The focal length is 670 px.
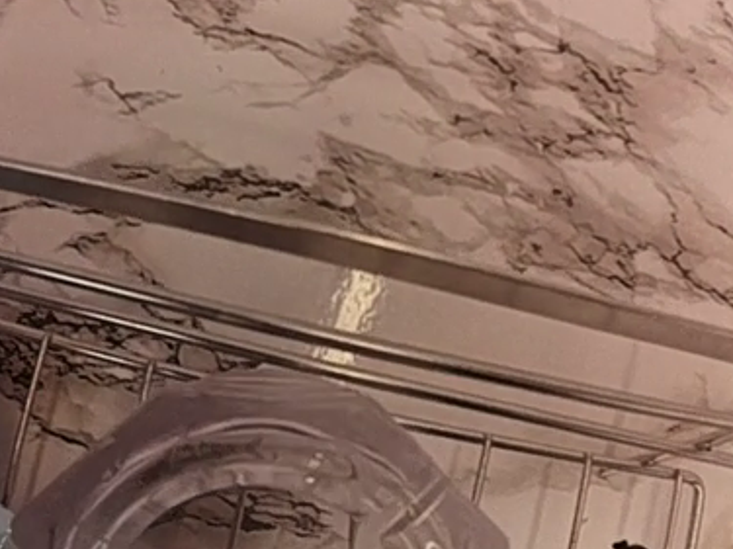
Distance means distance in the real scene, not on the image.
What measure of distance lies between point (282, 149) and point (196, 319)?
60mm

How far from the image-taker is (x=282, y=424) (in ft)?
0.268

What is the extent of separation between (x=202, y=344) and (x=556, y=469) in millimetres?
114

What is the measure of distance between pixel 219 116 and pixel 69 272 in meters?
0.069

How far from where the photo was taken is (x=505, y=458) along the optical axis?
0.645 ft

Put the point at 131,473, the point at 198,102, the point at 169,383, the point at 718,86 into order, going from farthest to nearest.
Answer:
the point at 718,86, the point at 198,102, the point at 169,383, the point at 131,473

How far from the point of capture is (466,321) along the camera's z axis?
0.672 ft

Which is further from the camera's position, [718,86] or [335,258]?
[718,86]

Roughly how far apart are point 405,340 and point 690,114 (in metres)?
0.145

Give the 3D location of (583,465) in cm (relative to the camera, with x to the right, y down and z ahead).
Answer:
(6.9, 6.0, 19.9)

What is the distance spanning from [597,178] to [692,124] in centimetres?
5.4

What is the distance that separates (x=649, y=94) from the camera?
235 mm

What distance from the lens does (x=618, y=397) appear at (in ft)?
0.676

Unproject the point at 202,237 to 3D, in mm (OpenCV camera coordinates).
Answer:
(-50, -11, 200)

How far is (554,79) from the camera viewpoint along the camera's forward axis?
0.230 meters

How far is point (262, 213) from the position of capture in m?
0.204

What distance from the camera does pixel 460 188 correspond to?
8.44 inches

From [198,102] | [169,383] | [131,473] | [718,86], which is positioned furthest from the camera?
[718,86]

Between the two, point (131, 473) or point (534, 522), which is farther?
point (534, 522)

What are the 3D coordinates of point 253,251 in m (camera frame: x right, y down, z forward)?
(-0.034, -0.007, 0.201)

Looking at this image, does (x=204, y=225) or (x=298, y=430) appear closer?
(x=298, y=430)

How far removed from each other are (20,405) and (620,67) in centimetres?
23.8

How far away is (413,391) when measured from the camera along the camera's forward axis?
0.197 m
